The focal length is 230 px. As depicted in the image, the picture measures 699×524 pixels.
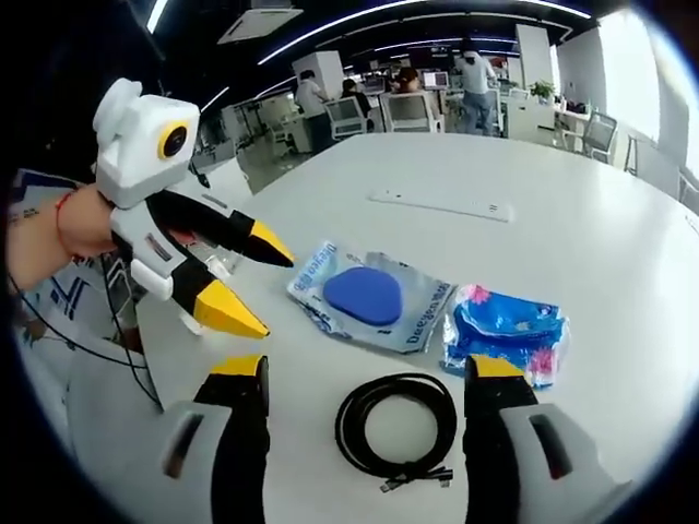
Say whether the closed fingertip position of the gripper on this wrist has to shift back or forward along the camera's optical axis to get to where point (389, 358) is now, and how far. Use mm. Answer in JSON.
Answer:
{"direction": "forward", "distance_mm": 101}

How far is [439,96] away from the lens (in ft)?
8.45

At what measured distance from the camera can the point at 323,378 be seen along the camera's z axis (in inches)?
8.83

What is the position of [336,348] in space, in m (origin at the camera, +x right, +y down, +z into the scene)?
(-0.029, 0.110, 0.250)

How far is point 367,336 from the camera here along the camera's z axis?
24.7cm

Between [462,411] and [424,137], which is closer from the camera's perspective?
[462,411]

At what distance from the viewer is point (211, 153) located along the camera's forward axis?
2.57 m

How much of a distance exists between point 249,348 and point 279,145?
4807mm

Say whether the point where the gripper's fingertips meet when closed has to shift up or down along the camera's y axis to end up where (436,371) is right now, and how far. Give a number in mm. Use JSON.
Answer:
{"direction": "down", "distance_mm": 65}

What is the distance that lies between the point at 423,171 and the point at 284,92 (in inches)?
195.78

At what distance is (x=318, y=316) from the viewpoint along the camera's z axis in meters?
0.28

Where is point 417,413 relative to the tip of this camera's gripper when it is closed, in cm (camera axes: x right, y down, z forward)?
(4.1, 9.5, 4.8)

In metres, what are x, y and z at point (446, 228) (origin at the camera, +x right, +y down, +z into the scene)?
(0.142, -0.043, 0.371)

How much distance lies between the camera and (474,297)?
0.822 feet

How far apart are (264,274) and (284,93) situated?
202.40 inches

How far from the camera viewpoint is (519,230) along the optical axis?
0.33 meters

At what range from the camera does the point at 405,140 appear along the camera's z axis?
2.750 feet

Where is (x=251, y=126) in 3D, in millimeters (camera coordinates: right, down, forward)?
(-2472, -2865, 4146)

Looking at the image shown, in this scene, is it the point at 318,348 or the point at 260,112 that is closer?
the point at 318,348

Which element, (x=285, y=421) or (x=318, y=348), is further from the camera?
(x=318, y=348)

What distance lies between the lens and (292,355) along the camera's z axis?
25.3 cm

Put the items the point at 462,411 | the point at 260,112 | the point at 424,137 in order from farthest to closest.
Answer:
the point at 260,112, the point at 424,137, the point at 462,411

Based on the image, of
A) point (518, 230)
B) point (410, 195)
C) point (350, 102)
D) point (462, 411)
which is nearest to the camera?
point (462, 411)

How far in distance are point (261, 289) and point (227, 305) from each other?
254mm

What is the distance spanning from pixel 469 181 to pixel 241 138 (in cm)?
525.0

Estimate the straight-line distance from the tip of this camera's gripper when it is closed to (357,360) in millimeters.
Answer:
125

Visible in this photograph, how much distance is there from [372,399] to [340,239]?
278 mm
